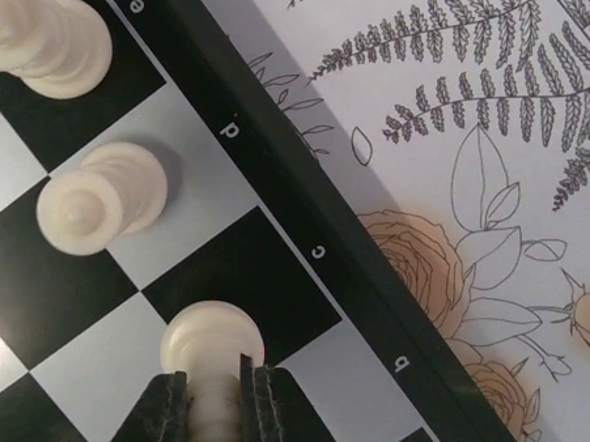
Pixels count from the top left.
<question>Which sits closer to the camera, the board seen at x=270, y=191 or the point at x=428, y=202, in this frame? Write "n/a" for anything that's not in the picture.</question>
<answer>The board seen at x=270, y=191.</answer>
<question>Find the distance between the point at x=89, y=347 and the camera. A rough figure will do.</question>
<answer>Roughly 12 cm.</answer>
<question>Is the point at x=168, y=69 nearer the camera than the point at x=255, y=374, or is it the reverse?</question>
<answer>The point at x=255, y=374.</answer>
